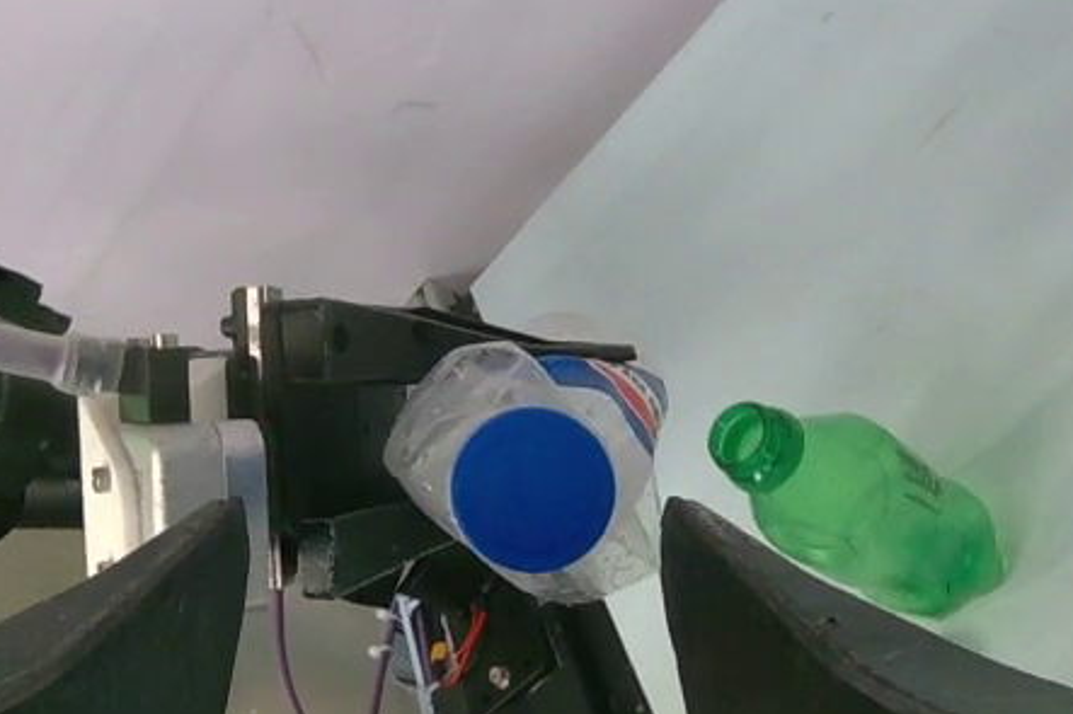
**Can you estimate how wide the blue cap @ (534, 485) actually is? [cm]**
2.9 cm

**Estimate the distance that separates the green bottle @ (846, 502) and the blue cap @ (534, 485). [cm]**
21.5 cm

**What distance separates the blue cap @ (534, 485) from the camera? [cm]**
16.9 cm

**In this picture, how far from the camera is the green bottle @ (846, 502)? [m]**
0.341 m

